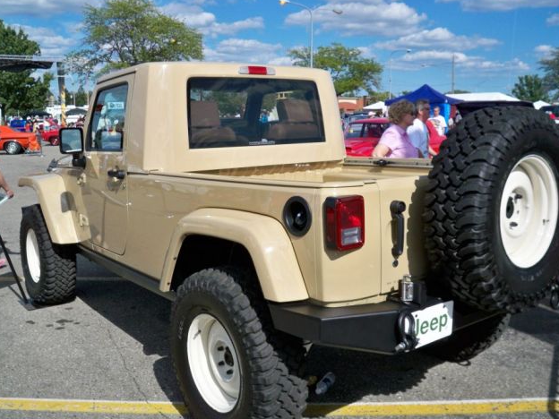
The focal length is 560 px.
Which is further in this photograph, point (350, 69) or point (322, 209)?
point (350, 69)

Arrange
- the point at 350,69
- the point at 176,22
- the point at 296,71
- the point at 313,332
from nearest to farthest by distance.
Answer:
the point at 313,332
the point at 296,71
the point at 176,22
the point at 350,69

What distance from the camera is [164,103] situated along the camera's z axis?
356 cm

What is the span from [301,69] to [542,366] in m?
2.78

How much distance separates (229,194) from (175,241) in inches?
17.4

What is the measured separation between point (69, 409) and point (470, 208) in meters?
2.55

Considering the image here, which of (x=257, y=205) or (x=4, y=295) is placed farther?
(x=4, y=295)

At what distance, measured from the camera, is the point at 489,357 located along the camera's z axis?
391 cm

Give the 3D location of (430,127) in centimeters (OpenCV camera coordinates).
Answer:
(266, -145, 980)

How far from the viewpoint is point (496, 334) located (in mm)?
3567

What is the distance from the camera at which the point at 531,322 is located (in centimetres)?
457

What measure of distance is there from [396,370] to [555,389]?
0.97 meters

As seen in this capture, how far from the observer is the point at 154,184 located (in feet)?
11.1

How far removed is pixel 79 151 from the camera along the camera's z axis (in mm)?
4351

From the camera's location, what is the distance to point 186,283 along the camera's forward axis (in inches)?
115

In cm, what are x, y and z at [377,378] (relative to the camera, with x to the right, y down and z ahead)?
(64, 111, 364)

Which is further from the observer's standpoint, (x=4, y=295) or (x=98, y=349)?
(x=4, y=295)

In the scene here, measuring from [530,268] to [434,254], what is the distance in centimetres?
58

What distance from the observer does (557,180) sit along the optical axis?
288cm

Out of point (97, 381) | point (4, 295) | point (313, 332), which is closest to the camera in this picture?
point (313, 332)

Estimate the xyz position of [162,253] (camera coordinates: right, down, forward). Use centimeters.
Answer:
(-70, 27, 335)

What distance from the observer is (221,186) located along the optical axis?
285 cm

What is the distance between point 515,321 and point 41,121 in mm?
47461
